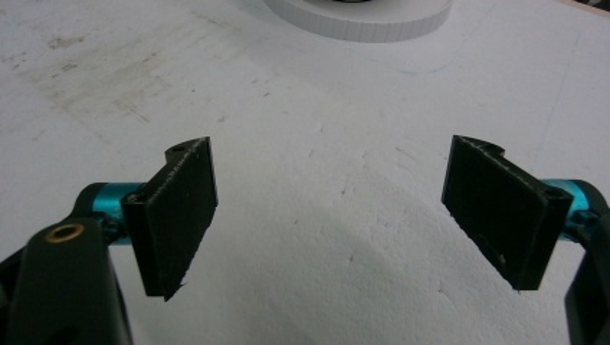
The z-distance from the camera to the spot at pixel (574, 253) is 13.4cm.
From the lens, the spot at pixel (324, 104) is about 18.6cm away.
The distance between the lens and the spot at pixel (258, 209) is 14.1cm.
